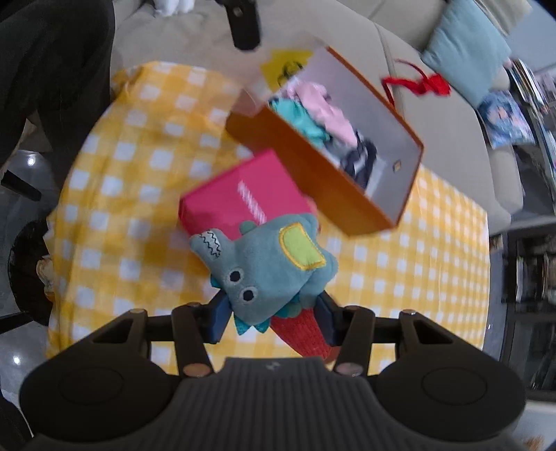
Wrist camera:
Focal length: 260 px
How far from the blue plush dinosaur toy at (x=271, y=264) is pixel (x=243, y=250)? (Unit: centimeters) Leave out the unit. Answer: 1.7
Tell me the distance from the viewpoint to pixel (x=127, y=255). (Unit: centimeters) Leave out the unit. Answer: 31.7
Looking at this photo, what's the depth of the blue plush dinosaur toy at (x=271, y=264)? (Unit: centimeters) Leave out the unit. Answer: 13.1
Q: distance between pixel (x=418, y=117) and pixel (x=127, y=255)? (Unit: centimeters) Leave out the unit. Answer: 78.7
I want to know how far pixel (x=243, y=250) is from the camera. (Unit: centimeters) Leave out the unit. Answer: 13.6
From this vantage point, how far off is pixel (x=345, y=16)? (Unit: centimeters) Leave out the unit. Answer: 59.6
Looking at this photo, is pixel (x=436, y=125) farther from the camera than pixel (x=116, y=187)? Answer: yes
